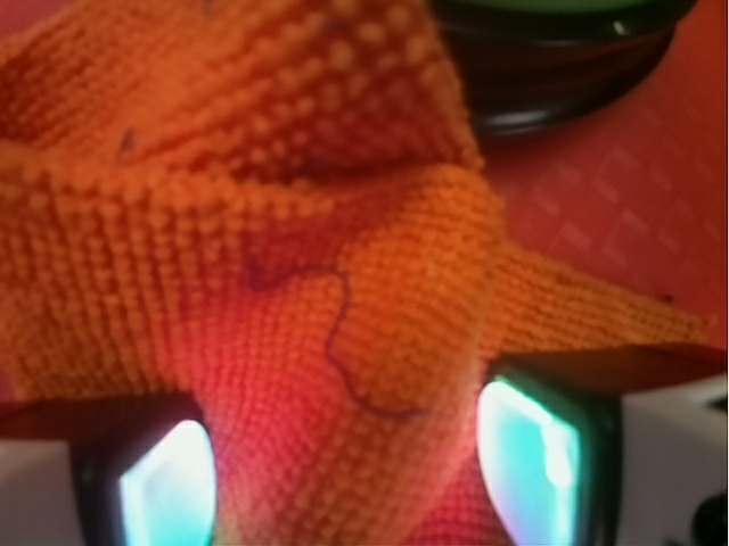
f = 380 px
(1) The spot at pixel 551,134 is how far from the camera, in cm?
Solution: 6.1
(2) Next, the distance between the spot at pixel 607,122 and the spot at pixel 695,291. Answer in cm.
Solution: 3.6
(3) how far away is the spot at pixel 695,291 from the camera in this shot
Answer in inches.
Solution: 2.5
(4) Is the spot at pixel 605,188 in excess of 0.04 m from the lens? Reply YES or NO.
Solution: YES.
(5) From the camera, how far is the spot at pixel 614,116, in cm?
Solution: 6.1
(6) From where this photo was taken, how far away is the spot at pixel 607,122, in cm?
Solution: 6.1
